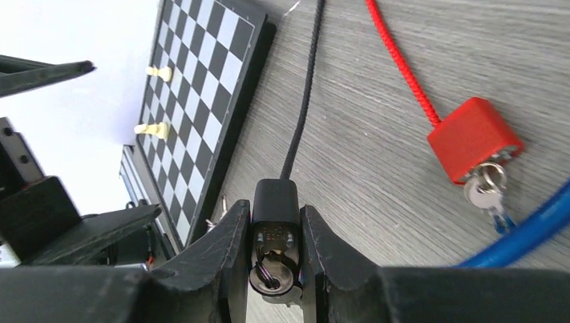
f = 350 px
> How far into the scene is pixel (312, 127), counting from the camera (inches)? Number only.
11.3
> depth of pixel (79, 185)
In inches, please. Number only.
31.6
> Camera-to-pixel (559, 152) range (inches)? Number only.
6.1
> Of the two, pixel (333, 98) and pixel (132, 50), which is closest to the camera?
pixel (333, 98)
> From the camera, how far is pixel (353, 171) (inches)? Number only.
9.9
> From the camera, how far is pixel (487, 115) (inches)? Number only.
6.4
